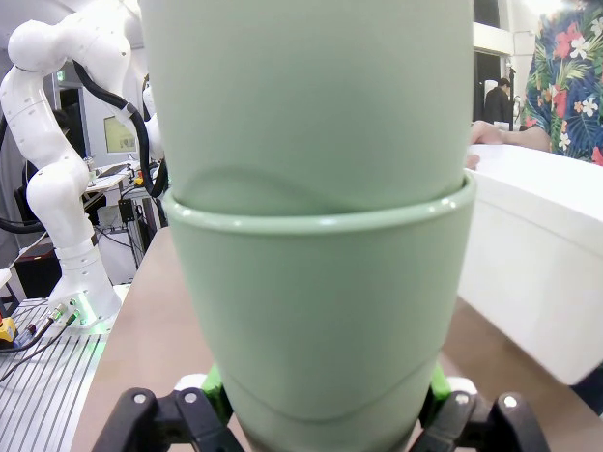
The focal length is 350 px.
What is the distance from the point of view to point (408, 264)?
6.2 centimetres

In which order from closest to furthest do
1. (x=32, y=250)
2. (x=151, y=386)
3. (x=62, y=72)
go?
(x=151, y=386) → (x=32, y=250) → (x=62, y=72)

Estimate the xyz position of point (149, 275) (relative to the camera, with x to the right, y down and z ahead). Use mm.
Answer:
(-324, 104, 687)

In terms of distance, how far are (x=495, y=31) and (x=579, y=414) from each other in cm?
765.7

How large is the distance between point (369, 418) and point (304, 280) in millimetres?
47

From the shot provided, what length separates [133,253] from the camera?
237.2 centimetres

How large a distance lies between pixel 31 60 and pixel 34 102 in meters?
0.099

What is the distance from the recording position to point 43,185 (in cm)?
57.5

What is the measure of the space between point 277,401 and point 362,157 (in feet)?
0.197

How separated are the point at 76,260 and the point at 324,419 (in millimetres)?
819

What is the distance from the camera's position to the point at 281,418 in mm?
80

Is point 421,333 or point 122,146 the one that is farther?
point 122,146

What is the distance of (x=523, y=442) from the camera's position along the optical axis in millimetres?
63

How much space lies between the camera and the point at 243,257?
6.1 cm

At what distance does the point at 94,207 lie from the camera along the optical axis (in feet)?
8.075

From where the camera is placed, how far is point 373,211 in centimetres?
5.9

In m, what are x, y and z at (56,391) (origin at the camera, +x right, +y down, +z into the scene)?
(-0.501, 0.331, 0.525)

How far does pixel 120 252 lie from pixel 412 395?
2657 mm

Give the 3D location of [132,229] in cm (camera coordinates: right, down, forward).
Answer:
(-123.6, 1.7, 235.1)

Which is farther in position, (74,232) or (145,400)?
(74,232)

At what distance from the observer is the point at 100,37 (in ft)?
1.913

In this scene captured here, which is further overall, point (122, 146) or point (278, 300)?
point (122, 146)

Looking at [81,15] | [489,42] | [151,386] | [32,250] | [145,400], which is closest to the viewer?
[145,400]
